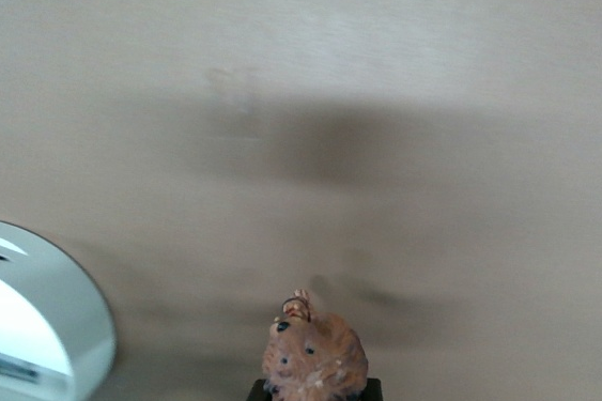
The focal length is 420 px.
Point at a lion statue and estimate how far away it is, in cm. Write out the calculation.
Position in the image: (314, 369)
Opposite edges: (271, 394), (360, 394)
Span in pixels = 360 - 271 = 89 px
Physical span ≈ 2.8 cm
Distance from the camera = focal length · physical span / span in pixels = 420 · 2.8 / 89 = 13.2 cm
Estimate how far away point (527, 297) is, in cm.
21.3
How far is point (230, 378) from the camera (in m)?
0.234
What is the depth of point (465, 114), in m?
0.182
